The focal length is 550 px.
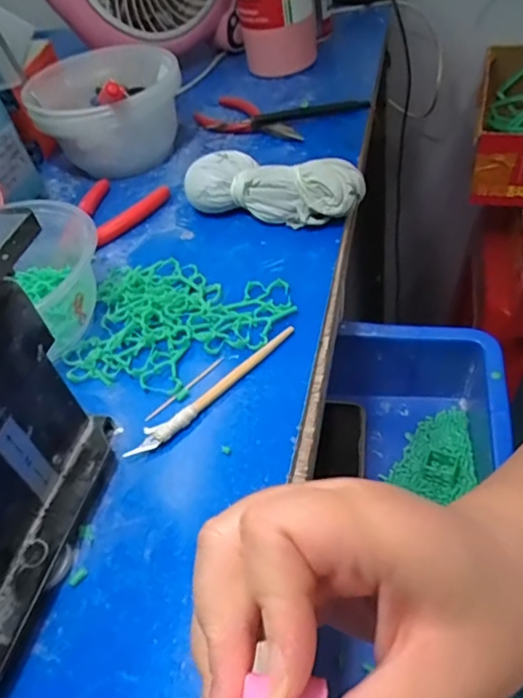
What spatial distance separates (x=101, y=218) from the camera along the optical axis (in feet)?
1.541

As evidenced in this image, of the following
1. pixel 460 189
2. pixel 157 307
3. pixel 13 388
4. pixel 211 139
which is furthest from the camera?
pixel 460 189

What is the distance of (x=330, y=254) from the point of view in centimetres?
38.5

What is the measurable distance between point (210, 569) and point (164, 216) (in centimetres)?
35.1

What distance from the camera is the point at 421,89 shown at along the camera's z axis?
0.762 m

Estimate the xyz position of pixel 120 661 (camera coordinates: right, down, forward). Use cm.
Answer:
(-5.9, 13.1, 23.0)

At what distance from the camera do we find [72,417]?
0.934 feet

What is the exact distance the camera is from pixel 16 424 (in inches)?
9.65

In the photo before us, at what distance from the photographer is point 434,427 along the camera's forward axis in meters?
0.434

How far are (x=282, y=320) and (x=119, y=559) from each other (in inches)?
6.53

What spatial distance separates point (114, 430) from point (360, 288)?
78.2cm

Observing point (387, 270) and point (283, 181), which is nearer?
point (283, 181)

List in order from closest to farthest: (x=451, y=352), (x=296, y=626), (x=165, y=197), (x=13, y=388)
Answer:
(x=296, y=626) < (x=13, y=388) < (x=451, y=352) < (x=165, y=197)

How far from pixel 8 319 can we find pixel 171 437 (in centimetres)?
10.7

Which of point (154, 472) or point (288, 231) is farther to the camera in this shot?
point (288, 231)

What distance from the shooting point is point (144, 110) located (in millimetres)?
468

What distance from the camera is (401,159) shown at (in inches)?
35.01

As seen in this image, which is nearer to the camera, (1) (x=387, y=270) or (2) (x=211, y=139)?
(2) (x=211, y=139)

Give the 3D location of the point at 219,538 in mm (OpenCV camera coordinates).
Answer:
(-12, 54, 156)

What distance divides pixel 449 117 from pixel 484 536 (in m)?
0.874

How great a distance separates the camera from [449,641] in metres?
0.146

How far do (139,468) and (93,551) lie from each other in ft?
0.151

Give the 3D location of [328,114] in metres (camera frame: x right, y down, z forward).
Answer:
(0.064, -0.222, 0.520)
